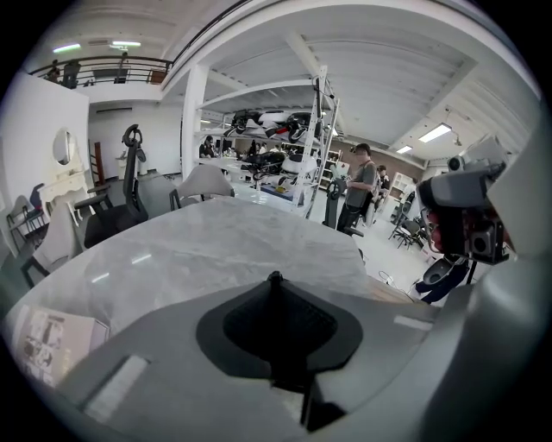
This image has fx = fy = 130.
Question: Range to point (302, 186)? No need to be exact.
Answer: 1.1 m

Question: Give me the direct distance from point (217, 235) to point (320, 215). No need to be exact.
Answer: 3.3 m

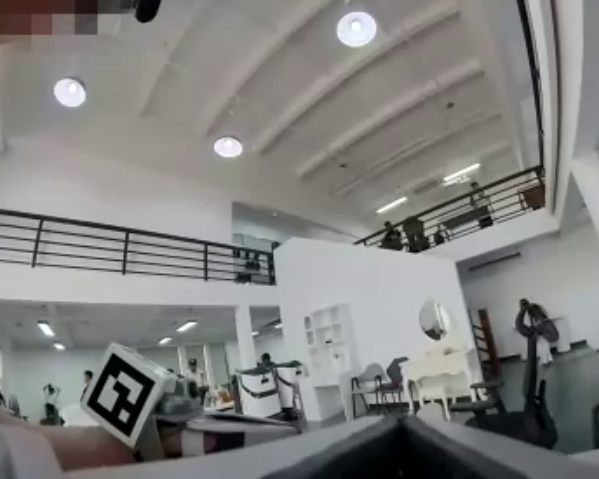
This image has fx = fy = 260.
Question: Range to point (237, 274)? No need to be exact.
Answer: 6.3 m

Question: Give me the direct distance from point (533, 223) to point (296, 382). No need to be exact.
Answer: 5.4 m

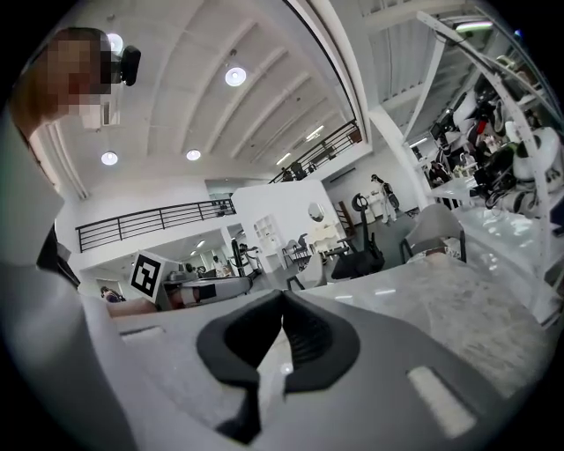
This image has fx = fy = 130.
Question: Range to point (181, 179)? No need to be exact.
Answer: 5.0 m

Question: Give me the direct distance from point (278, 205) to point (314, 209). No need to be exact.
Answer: 1.3 m

